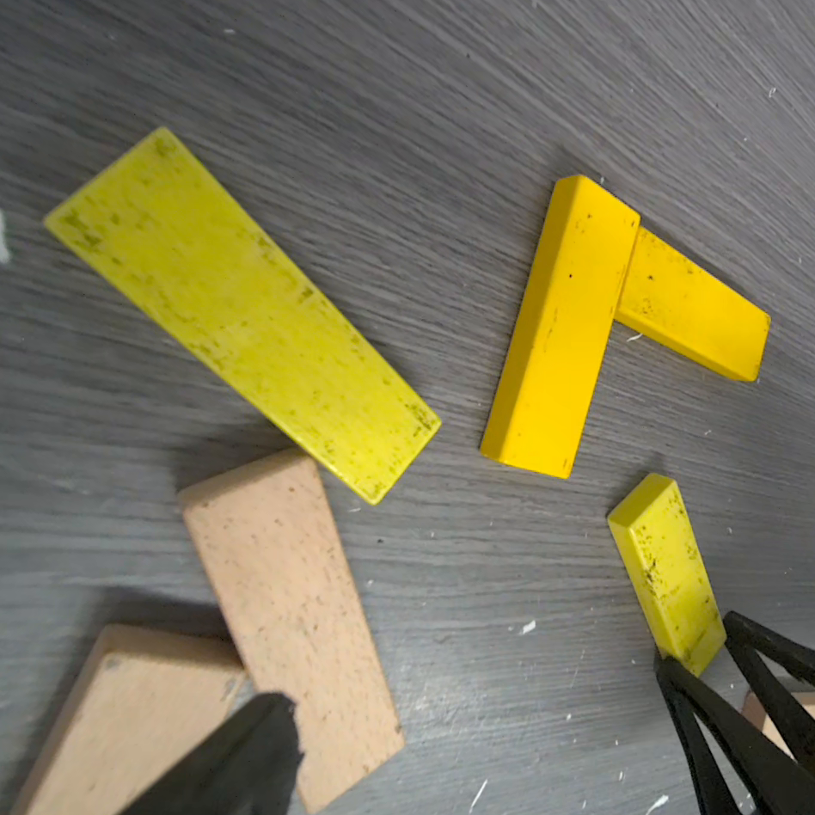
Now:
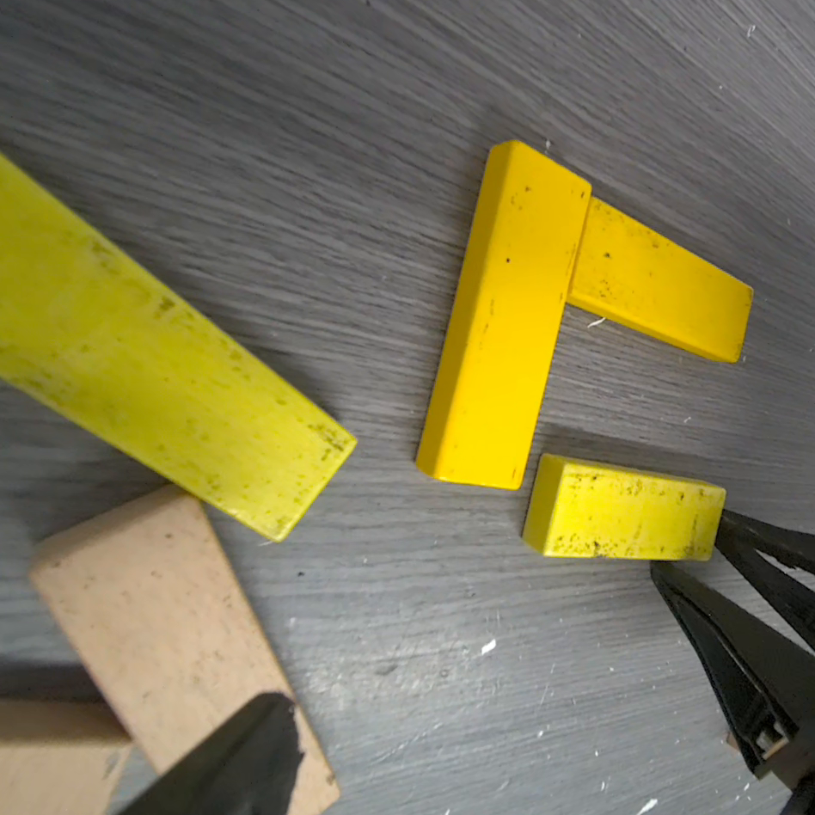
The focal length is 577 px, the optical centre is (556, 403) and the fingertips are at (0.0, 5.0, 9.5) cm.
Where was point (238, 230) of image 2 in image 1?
[355, 236]
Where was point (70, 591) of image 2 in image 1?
[213, 529]
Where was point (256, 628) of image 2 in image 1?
[350, 579]
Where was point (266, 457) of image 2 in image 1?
[371, 429]
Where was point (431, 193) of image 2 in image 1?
[506, 216]
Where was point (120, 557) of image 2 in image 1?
[253, 504]
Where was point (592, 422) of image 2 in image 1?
[627, 427]
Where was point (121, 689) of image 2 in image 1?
[242, 621]
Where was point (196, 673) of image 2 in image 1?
[301, 615]
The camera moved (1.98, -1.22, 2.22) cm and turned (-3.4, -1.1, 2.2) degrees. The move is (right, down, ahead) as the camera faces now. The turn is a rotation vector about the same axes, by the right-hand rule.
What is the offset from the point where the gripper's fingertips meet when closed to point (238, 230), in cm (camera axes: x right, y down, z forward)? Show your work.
In image 1: (355, 236)
Lens distortion: small
Corrected for the turn = (355, 236) rotated by (3.4, 1.1, -2.2) degrees = (357, 207)
Parallax in x = 357 - 238 = 119 px
Pixels from centre = 357 - 556 = -199 px
Depth = (focal length * move right - pixels from centre * move ahead) / parallax = (577 * 1.98 - (-199) * 2.22) / 119 = (1142.46 - (-441.78)) / 119 = 1584.24 / 119 = 13.3 cm
Right of the camera: about -7.4 cm
Down from the camera: about -3.8 cm
Offset = (right, down, depth) - fingertips = (-7.4, -3.8, 13.3) - (0.0, 5.0, 9.5) = (-7.4, -8.8, 3.8) cm
Would the fingertips close on that exact spot? no
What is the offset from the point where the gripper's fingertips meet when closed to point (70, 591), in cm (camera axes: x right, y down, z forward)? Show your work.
In image 1: (213, 529)
Lens distortion: small
Corrected for the turn = (213, 529) rotated by (3.4, 1.1, -2.2) degrees = (236, 505)
Parallax in x = 236 - 70 = 166 px
Pixels from centre = 236 - 556 = -320 px
Depth = (focal length * move right - pixels from centre * move ahead) / parallax = (577 * 1.98 - (-320) * 2.22) / 166 = (1142.46 - (-710.4)) / 166 = 1852.86 / 166 = 11.2 cm
Right of the camera: about -9.5 cm
Down from the camera: about 3.4 cm
Offset = (right, down, depth) - fingertips = (-9.5, 3.4, 11.2) - (0.0, 5.0, 9.5) = (-9.5, -1.6, 1.7) cm
Would the fingertips close on that exact spot? no
